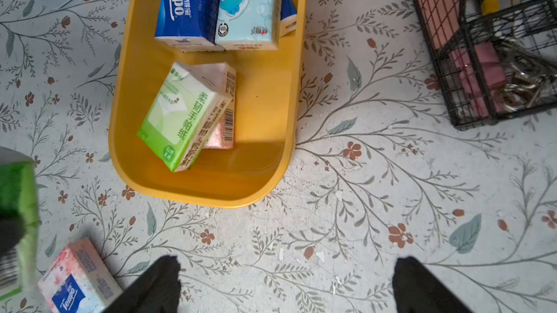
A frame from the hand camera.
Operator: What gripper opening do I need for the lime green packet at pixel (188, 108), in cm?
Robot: 5.5
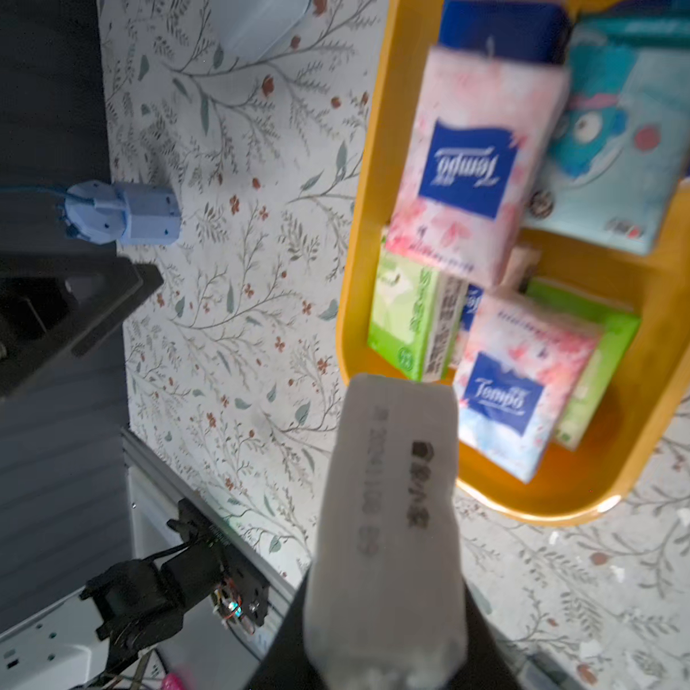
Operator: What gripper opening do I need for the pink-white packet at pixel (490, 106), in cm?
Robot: 5.2
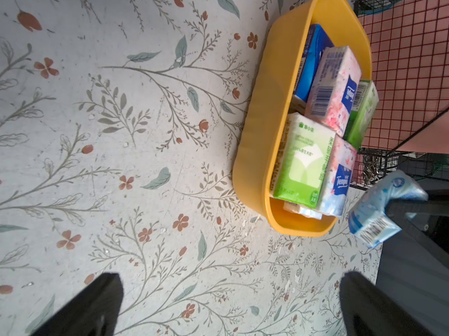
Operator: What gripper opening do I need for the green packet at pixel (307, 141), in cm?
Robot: 4.8
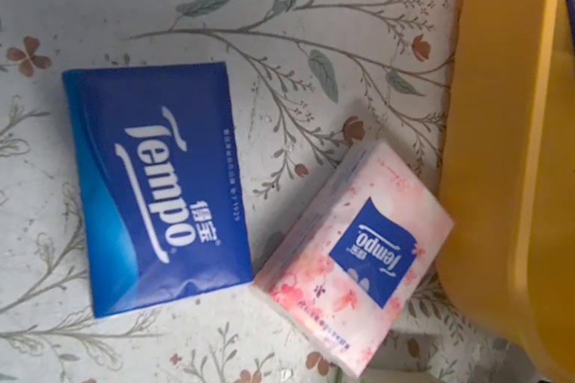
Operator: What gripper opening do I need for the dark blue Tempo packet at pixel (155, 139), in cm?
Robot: 5.0
